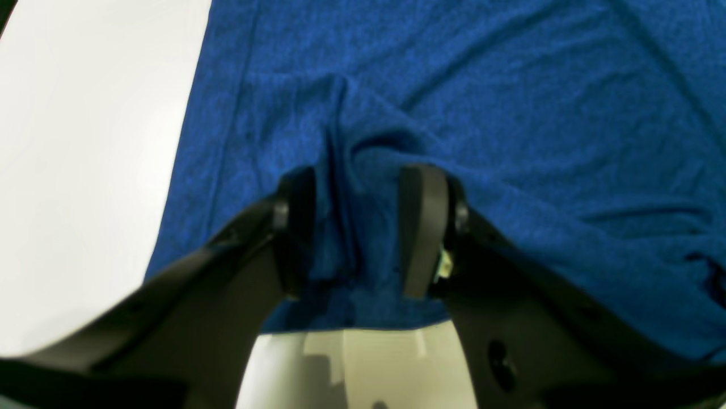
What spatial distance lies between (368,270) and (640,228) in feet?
0.555

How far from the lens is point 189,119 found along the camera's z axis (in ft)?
0.473

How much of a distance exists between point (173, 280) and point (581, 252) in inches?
7.13

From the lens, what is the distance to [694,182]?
21.3cm

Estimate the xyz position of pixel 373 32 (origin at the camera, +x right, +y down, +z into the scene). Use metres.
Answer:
(0.002, -0.100, 0.175)

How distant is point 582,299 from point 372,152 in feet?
0.350

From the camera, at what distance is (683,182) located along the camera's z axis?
0.208 m

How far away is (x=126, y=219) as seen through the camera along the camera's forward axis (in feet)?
0.431

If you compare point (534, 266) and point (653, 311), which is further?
point (653, 311)

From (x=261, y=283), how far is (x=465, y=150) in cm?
12.6

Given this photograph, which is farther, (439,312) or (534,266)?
(439,312)

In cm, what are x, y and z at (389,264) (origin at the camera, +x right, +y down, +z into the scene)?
(0.9, 2.6, 14.1)

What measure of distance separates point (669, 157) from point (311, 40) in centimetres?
25.3

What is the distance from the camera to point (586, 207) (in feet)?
0.581

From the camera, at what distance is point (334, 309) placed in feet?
0.453

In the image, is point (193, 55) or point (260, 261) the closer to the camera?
point (260, 261)

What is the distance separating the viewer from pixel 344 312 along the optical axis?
0.139 metres

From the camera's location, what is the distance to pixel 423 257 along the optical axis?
89mm

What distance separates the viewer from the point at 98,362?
0.150 ft

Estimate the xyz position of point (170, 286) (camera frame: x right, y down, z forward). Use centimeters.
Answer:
(-4.0, 1.6, 6.2)

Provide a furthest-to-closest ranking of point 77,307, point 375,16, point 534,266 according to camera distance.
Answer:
point 375,16 → point 77,307 → point 534,266

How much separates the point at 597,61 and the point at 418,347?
0.230m

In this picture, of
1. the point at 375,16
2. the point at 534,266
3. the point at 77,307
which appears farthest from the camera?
the point at 375,16
